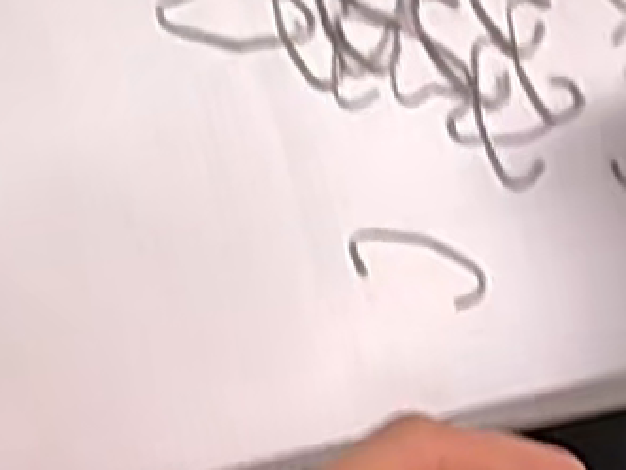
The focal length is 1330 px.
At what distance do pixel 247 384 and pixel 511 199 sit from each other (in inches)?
3.35

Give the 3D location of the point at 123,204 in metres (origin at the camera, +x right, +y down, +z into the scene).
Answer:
(-0.051, -0.008, 0.358)

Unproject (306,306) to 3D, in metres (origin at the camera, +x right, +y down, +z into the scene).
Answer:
(-0.002, 0.019, 0.356)

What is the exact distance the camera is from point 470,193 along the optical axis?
360 millimetres

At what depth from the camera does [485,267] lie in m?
0.358

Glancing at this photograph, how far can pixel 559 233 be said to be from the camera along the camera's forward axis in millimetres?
362

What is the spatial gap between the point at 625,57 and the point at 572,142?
0.027m

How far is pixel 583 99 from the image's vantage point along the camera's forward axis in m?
0.365

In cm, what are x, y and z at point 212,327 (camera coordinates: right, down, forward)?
(-2.7, 2.5, 35.5)

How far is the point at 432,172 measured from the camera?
1.182 feet

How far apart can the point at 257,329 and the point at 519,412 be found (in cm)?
7.2

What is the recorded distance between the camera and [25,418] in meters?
0.350

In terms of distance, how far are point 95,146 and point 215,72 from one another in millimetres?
38

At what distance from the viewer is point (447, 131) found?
0.362 metres

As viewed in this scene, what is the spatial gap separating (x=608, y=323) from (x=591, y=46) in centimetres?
7.4

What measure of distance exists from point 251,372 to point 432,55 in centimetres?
9.8

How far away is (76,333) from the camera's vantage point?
35.4 centimetres

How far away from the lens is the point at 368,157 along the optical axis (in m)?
0.360
